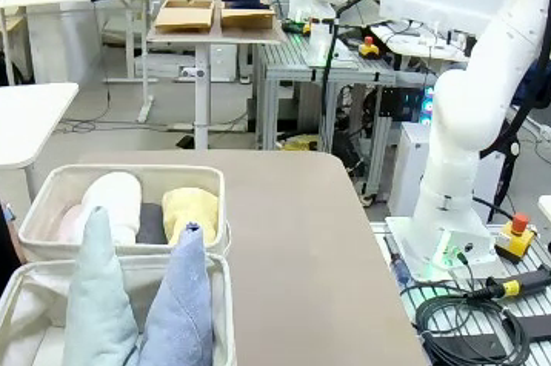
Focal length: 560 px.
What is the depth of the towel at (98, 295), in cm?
66.6
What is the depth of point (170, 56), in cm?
426.3
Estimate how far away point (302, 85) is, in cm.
311.2
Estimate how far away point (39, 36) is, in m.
3.862
